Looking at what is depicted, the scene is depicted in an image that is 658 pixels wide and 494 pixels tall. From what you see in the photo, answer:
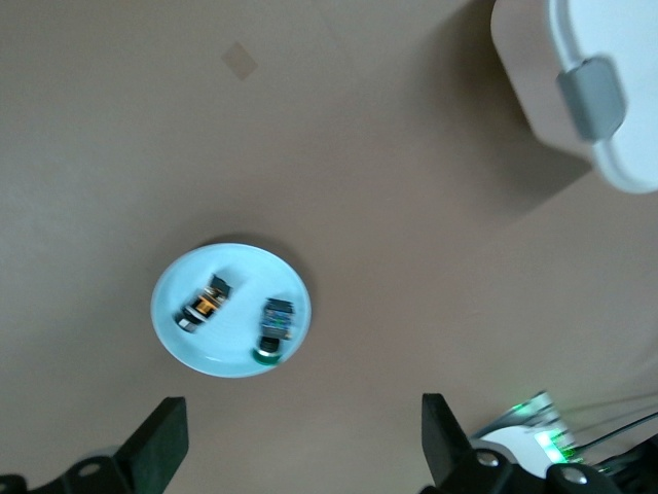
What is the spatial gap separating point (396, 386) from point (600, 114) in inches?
16.83

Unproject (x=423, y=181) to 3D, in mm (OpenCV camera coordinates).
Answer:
(108, -83, 475)

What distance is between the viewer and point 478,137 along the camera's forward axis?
0.465 m

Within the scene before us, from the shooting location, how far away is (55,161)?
40.7cm

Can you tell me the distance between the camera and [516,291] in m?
0.555

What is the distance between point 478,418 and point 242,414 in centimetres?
37.2

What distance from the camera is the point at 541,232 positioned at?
0.525 m

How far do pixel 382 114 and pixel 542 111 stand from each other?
0.160 metres

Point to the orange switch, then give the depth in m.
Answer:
(205,302), 0.454 m

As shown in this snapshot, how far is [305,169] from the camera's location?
449mm

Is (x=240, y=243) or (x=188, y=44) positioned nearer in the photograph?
(x=188, y=44)

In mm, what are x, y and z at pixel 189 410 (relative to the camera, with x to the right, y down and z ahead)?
(-197, 219, 546)

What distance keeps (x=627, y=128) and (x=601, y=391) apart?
1.694 feet

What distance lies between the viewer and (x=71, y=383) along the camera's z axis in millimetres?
504

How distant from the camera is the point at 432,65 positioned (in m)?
0.428

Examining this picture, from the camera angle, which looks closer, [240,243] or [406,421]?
[240,243]

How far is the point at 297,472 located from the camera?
62.0 centimetres

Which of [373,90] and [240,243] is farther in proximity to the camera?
[240,243]
